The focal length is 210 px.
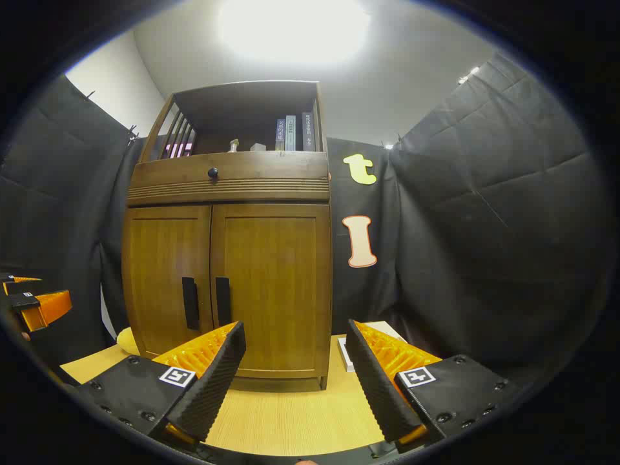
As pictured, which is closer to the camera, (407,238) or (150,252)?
(150,252)

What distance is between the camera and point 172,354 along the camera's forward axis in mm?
76

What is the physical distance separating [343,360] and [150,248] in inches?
29.76

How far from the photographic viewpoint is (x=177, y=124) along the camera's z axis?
646 mm

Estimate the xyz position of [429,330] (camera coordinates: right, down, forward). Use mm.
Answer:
(604, 543, 792)

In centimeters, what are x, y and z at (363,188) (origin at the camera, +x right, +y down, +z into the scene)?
(33.8, -30.8, 123.6)

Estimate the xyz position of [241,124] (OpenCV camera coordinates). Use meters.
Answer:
(-0.324, -0.602, 0.849)

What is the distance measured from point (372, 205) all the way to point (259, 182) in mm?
878

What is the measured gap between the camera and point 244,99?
652mm

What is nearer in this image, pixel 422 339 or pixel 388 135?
pixel 422 339

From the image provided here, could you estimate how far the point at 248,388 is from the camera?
43.1cm

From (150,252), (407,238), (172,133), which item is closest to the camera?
(150,252)

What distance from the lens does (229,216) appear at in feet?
1.488

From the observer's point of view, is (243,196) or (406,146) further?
(406,146)

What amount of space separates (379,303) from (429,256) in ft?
1.367

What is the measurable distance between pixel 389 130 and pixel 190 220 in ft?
5.409

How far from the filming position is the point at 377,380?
0.232ft

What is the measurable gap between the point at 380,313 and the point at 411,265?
1.189 feet

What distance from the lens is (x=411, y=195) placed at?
1089mm

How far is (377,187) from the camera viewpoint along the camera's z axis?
1251 millimetres

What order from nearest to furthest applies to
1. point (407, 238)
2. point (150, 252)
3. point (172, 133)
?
point (150, 252), point (172, 133), point (407, 238)

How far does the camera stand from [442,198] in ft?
2.812

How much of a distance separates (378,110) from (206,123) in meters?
1.417
